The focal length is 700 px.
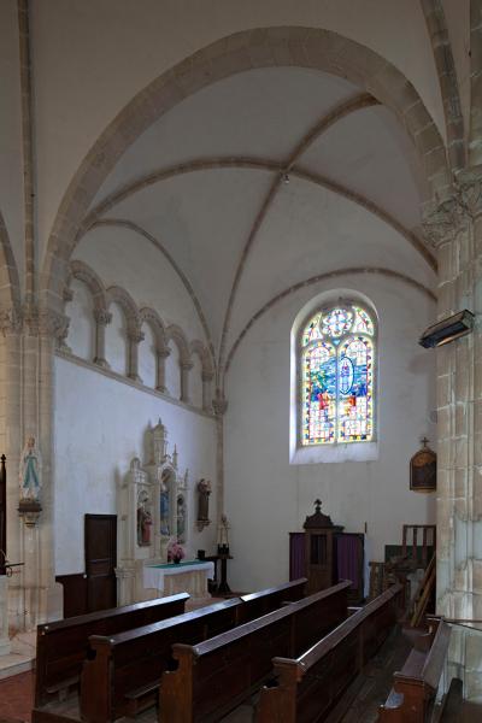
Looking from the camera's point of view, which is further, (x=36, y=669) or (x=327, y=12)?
(x=327, y=12)

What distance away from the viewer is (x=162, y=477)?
50.1 ft

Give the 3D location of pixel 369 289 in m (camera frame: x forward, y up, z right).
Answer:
(17.39, 1.77, 3.17)

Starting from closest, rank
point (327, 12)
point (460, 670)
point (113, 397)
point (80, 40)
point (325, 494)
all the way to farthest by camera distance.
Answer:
point (460, 670), point (327, 12), point (80, 40), point (113, 397), point (325, 494)

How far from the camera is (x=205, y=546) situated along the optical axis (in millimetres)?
17391

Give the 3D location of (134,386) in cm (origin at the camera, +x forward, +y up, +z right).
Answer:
(1483, -52, -225)

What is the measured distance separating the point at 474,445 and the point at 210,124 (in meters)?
8.36

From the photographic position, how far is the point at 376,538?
53.0 ft

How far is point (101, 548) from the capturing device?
1324 centimetres

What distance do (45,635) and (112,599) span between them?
7656mm

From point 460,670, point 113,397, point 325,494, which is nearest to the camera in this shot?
point 460,670

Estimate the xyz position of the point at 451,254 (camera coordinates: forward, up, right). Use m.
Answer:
(6.84, 1.04, 2.04)

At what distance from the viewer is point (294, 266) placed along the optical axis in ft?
57.6

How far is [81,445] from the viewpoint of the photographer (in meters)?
12.9

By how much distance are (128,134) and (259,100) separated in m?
2.65

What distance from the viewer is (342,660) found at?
618 centimetres

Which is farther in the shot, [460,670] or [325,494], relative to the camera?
[325,494]

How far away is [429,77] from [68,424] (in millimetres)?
8316

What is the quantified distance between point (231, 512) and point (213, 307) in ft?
17.4

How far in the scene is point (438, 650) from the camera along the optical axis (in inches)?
201

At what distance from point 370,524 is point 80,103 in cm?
1100

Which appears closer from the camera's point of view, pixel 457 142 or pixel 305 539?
pixel 457 142

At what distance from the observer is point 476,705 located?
570 cm
